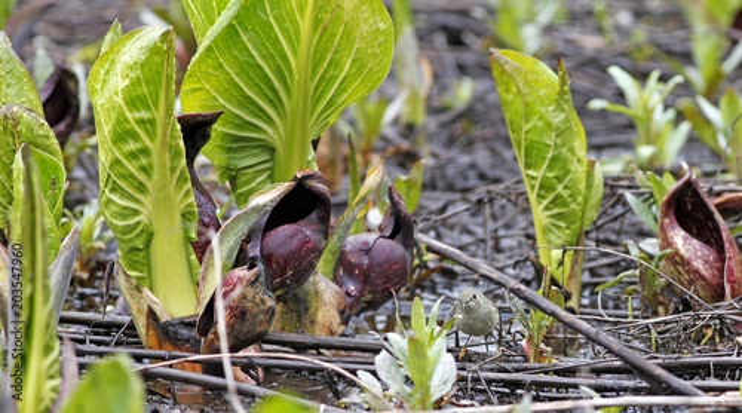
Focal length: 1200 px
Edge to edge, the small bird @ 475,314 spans 0.05m.
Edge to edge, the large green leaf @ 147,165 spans 0.09m.
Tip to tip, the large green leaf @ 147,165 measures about 0.31m.
